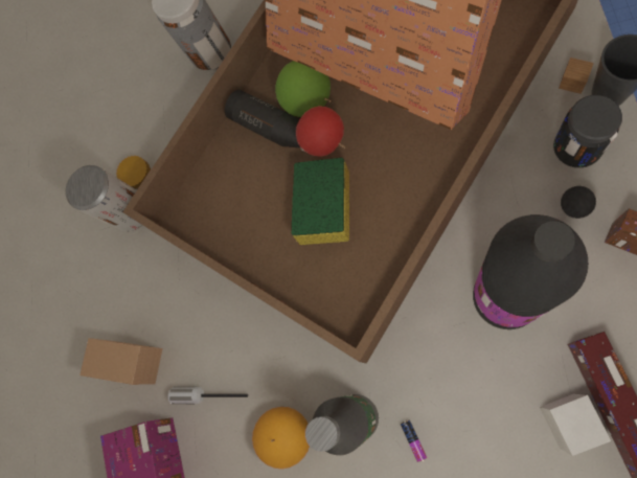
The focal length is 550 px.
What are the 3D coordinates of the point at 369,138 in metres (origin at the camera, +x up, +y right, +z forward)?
(0.150, 0.077, 0.816)

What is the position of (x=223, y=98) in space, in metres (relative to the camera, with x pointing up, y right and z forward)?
(0.216, -0.146, 0.845)

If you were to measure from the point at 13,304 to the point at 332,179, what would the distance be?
55.2 cm

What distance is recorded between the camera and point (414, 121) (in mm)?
808

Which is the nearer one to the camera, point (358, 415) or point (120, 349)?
point (358, 415)

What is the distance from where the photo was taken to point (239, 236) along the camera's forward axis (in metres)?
0.821

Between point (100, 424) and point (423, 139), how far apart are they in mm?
625

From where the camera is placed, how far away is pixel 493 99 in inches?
31.14

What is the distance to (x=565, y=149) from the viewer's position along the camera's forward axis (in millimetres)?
712

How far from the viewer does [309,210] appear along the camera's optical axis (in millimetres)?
746

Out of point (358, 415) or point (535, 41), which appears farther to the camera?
point (535, 41)

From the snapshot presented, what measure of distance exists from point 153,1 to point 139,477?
2.126 ft

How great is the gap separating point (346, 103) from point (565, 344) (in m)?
0.460

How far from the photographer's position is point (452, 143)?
78.7 centimetres

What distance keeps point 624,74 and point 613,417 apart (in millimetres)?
453

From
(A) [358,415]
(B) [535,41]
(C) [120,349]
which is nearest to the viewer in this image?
(A) [358,415]

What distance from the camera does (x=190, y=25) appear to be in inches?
31.35

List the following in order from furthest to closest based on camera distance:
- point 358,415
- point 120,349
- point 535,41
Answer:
1. point 535,41
2. point 120,349
3. point 358,415

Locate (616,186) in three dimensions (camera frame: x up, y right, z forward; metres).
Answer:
(0.070, 0.399, 0.728)

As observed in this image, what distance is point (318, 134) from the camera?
2.389 feet

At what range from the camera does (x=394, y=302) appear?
68.4 cm

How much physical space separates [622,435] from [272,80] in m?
0.686
